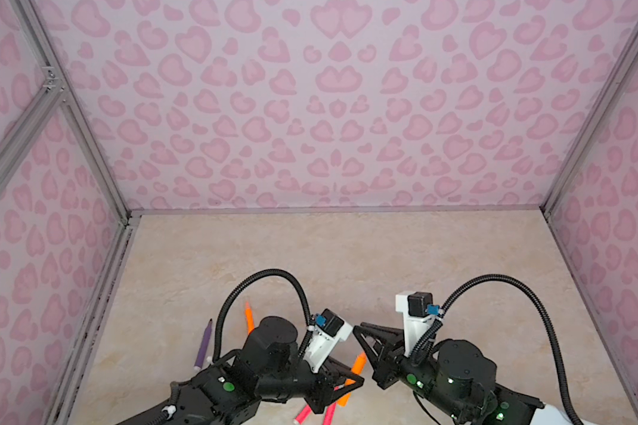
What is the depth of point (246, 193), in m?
1.23
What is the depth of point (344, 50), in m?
0.94
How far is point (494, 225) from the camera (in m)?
1.21
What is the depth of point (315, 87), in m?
1.00
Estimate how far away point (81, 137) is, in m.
1.04
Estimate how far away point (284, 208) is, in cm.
126.3
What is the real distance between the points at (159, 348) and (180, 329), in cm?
5.9
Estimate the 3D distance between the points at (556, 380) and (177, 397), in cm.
48.6
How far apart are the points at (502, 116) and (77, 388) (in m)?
1.13
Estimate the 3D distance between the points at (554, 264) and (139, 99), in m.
1.07
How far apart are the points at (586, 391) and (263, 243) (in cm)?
79.7
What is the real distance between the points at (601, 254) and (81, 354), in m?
1.23
